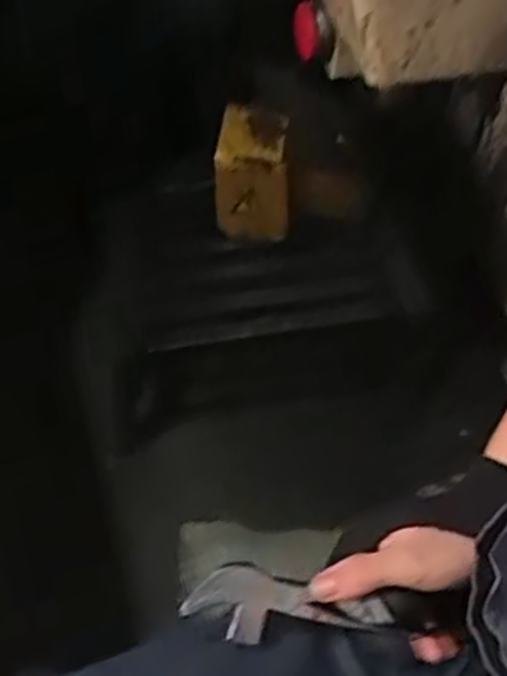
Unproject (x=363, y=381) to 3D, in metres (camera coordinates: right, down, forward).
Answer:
(0.174, 0.070, 1.408)

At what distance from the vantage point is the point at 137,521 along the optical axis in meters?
1.36

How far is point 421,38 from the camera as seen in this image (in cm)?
91.0

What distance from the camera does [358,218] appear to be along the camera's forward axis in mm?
1383

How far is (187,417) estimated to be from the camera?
1366 mm

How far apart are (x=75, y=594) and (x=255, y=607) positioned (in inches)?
35.72

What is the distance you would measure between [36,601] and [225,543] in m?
0.65

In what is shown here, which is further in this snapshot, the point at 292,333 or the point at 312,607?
the point at 292,333

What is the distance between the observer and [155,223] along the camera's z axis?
64.58 inches

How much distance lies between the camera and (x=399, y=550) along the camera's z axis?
0.48 metres

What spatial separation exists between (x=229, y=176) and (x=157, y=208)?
1.213 feet

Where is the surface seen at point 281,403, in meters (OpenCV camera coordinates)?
(0.045, 0.105, 1.394)

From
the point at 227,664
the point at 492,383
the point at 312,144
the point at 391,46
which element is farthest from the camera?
the point at 492,383

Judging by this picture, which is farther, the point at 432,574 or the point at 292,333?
the point at 292,333

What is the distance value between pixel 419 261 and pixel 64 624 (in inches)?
30.81

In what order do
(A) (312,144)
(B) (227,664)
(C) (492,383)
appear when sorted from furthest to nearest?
1. (C) (492,383)
2. (A) (312,144)
3. (B) (227,664)

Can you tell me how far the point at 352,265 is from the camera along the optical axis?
1.39 metres

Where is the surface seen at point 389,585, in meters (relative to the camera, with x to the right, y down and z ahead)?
(0.076, 0.138, 0.486)

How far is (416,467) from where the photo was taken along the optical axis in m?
1.46

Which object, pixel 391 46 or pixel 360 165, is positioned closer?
pixel 391 46

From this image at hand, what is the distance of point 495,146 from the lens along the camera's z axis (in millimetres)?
1394

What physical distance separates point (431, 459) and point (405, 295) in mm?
277

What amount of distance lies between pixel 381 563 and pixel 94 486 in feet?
2.93
